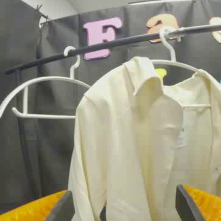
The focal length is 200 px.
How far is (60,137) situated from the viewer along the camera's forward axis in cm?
116.1

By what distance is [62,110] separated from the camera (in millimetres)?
1168

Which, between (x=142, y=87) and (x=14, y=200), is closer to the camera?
(x=142, y=87)

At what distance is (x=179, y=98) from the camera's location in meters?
0.429

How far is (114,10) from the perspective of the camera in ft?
4.216

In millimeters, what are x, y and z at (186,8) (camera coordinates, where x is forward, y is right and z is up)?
(1133, 534, 814)

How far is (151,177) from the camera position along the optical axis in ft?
1.034

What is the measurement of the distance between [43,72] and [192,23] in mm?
1081

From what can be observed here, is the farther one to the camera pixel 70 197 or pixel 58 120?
pixel 58 120

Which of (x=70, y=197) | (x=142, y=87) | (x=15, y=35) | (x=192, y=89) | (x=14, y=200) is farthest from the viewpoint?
(x=15, y=35)

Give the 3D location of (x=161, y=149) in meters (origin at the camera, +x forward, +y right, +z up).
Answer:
(0.305, 0.083, -0.074)

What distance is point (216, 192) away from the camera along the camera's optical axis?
0.400 meters

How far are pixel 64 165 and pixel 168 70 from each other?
35.62 inches

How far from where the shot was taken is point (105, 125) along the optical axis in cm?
30.9

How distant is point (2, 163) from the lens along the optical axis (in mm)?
882

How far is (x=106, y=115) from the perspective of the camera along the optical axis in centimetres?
30.9

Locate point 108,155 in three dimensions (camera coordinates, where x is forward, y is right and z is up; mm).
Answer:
(304, -3, -82)

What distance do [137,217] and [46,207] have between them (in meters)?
0.233

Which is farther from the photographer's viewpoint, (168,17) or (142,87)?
(168,17)

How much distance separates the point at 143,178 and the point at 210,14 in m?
1.294

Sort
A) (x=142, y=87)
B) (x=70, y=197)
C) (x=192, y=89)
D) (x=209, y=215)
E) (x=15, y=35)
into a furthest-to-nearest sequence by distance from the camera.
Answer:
(x=15, y=35)
(x=192, y=89)
(x=142, y=87)
(x=70, y=197)
(x=209, y=215)

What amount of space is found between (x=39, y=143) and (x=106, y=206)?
0.996 m

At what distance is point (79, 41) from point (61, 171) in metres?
0.986
